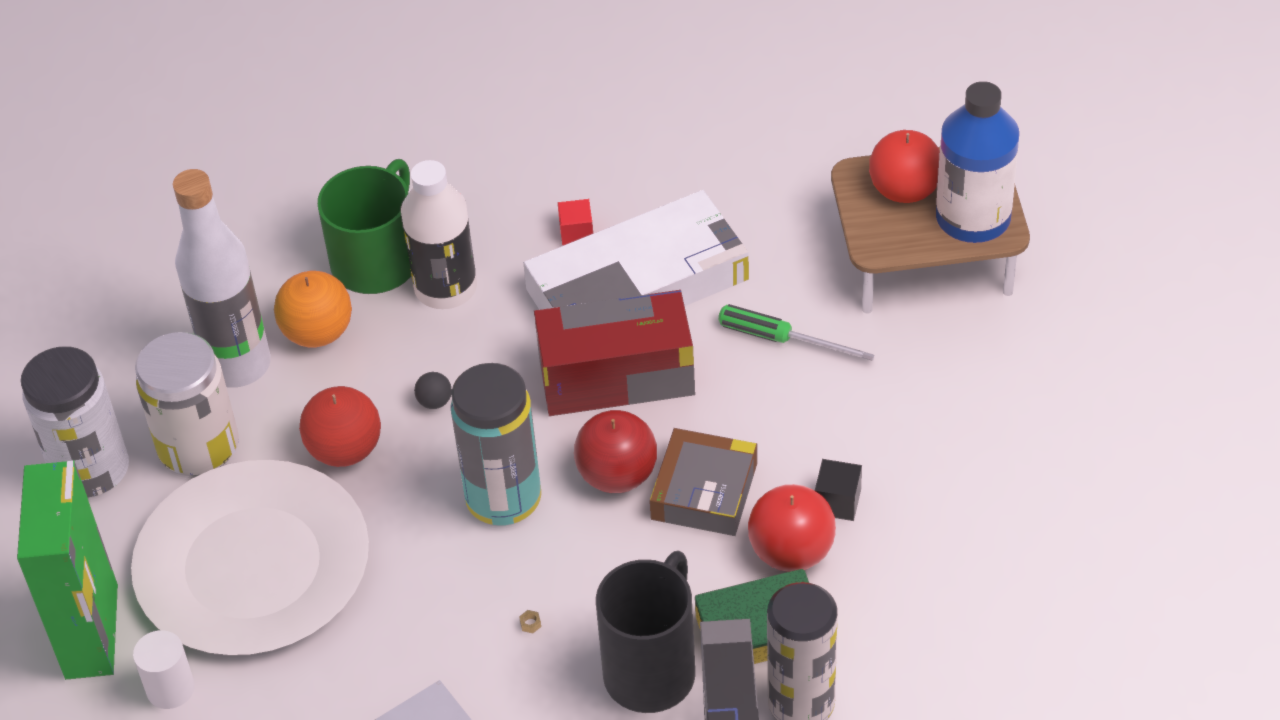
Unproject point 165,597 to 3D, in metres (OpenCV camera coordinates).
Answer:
(-0.389, 0.195, 2.117)

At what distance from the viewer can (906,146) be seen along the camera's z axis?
2.241 m

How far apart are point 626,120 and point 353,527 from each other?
1.739 feet

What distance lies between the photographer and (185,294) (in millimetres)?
2191

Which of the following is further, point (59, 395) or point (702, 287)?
point (702, 287)

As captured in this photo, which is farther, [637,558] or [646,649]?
[637,558]

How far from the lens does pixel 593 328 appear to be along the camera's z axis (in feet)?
7.238

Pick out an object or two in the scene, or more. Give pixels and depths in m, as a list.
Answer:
- cube (575, 220): 2.340 m
- box (615, 352): 2.188 m

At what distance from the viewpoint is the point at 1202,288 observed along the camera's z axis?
229.5 centimetres

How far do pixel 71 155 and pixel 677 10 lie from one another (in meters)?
0.606

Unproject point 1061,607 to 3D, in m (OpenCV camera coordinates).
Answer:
(0.341, 0.200, 2.087)

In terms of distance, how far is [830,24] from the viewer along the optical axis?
8.303 ft

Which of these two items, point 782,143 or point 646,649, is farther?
point 782,143

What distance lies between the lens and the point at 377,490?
2.192 m

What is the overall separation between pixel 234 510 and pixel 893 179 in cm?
63.3

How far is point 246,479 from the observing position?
2.190 m

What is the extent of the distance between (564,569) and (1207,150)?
746 mm

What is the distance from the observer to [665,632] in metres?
1.962
